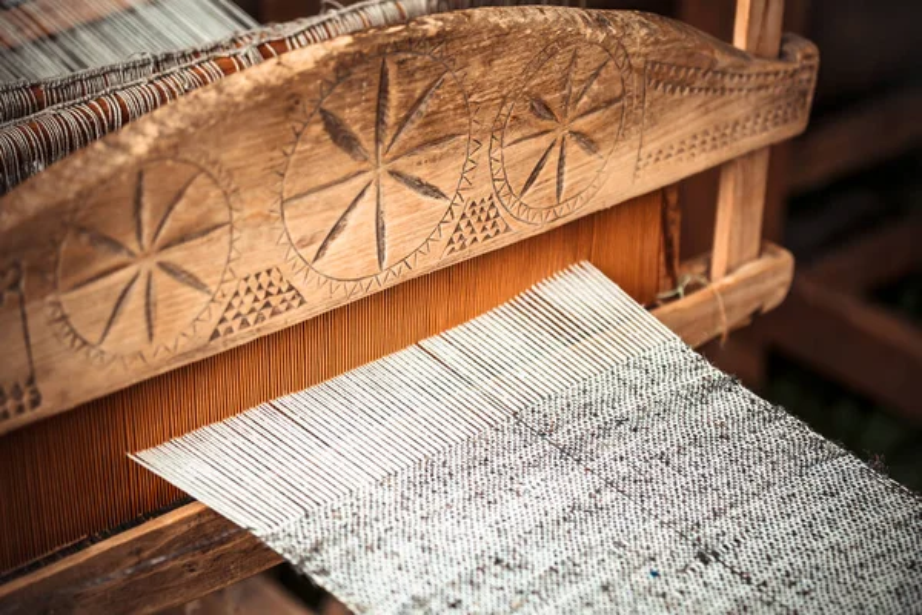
Judge whether the surface at (33, 216) lies more than 0.43m away from the camera. Write 1 for yes and 0 for no.
=> 1
So how far is the surface at (33, 216) from the wooden plank seen at (730, 297)?
=> 0.512m.
Work out how far the surface at (460, 523) is from the surface at (162, 518).
=> 0.157m.
Need depth of the wooden plank seen at (730, 297) from the camera.
=> 1.199m.
what depth is the surface at (749, 220) at
=> 1.200m.
